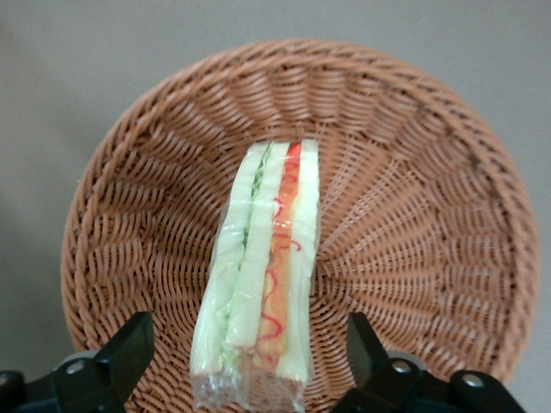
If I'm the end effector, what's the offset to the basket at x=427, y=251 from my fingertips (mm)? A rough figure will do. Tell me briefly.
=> Approximately 121 mm right, 10 mm up and 79 mm forward.
